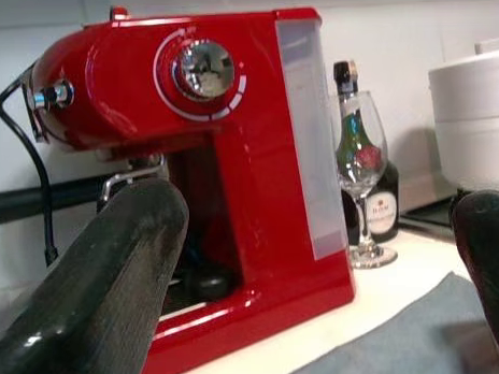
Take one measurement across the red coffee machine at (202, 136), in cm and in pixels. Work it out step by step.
True span ~ 28.5 cm
Edges: (153, 18), (282, 329)
Span in the image = sqrt((282 - 153)**2 + (329 - 18)**2) = 337 px
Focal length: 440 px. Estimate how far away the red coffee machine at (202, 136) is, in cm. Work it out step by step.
Distance from the camera = focal length * true span / span in the image = 440 * 28.5 / 337 = 37.2 cm
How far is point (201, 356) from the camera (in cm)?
35.6
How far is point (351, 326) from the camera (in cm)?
38.3
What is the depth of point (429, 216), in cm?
62.5
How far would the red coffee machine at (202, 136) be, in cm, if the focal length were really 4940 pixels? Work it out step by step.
Distance from the camera = focal length * true span / span in the image = 4940 * 28.5 / 337 = 417.8 cm
